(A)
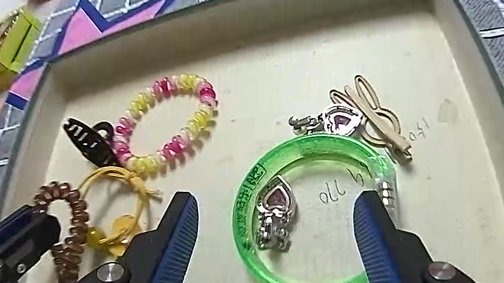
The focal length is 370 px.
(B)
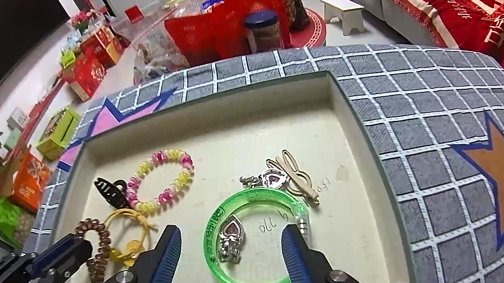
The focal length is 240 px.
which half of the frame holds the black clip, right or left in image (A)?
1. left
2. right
1.
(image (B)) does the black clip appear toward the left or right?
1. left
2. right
1.
